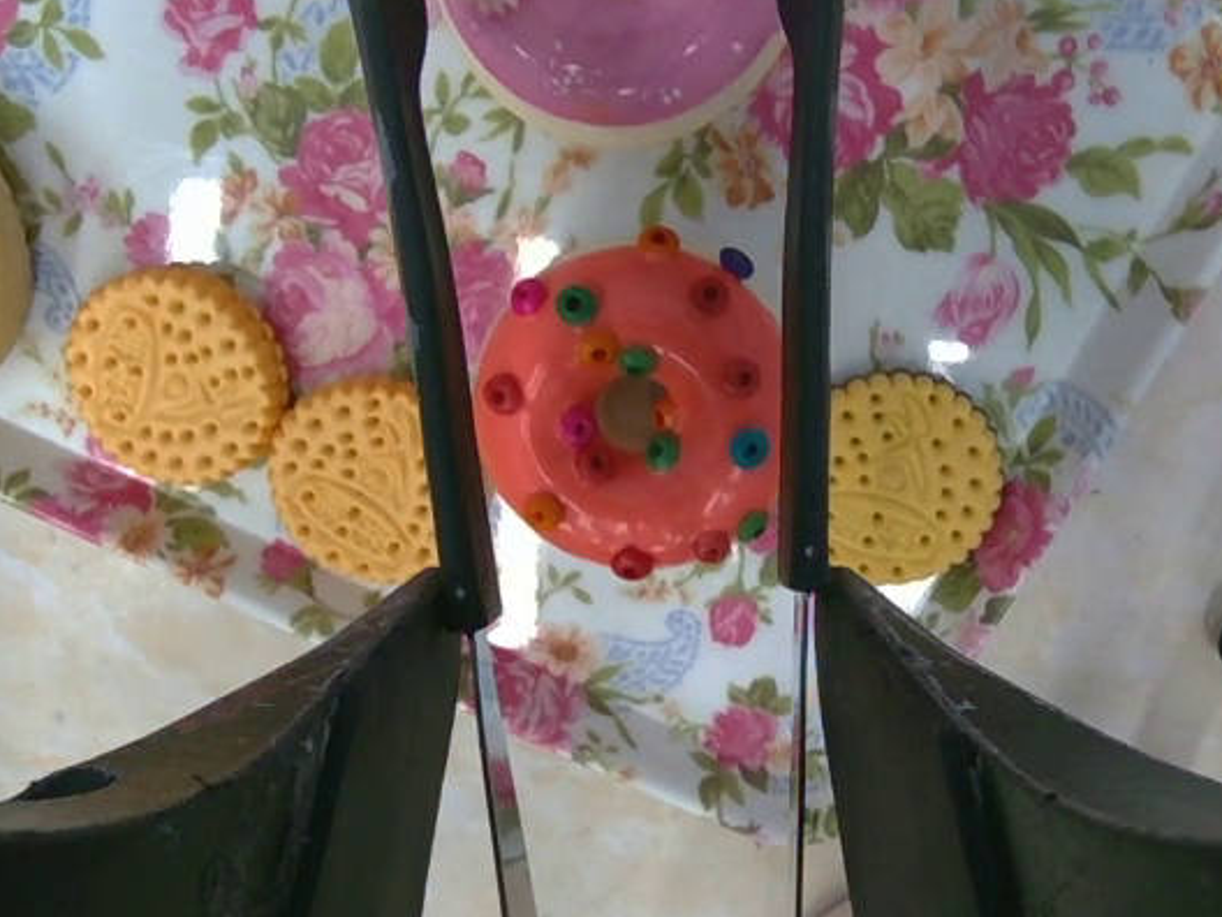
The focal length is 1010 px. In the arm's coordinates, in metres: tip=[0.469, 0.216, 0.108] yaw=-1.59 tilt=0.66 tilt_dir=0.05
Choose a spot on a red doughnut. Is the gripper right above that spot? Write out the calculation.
Red doughnut: pixel (653, 485)
Where the gripper would land: (656, 494)
Offset right in the picture ≈ -0.001 m
Offset up in the picture ≈ 0.002 m
Picture right, in the arm's axes = (cos(yaw), sin(yaw)) = (cos(-1.59), sin(-1.59)) = (-0.019, -1.000)
Picture up, in the arm's axes = (-sin(yaw), cos(yaw)) = (1.000, -0.019)
Move = offset right × picture right + offset up × picture up = -0.001 × (-0.019, -1.000) + 0.002 × (1.000, -0.019) = (0.002, 0.001) m
New position = tip + move = (0.469, 0.216) + (0.002, 0.001) = (0.471, 0.217) m
Length of the move = √(0.002² + 0.001²) = 0.002 m
Lined up (within 0.02 m)? 0.002 < 0.02, so yes
